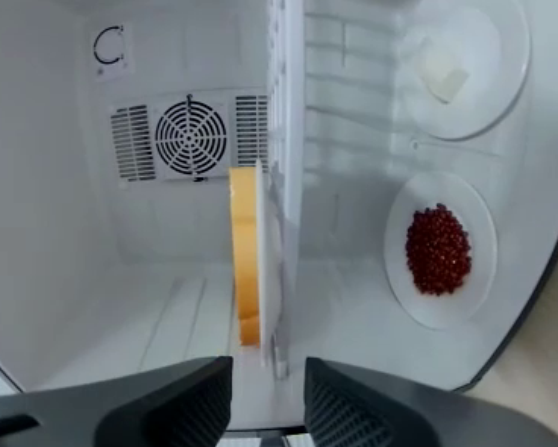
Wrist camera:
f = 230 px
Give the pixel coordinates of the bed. no bed in this image
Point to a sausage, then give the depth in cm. no sausage visible
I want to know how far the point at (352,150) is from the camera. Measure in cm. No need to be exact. 28
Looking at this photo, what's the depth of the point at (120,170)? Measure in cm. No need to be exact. 25
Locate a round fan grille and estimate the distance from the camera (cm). (188,140), 24 centimetres
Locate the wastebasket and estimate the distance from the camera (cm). not in the image
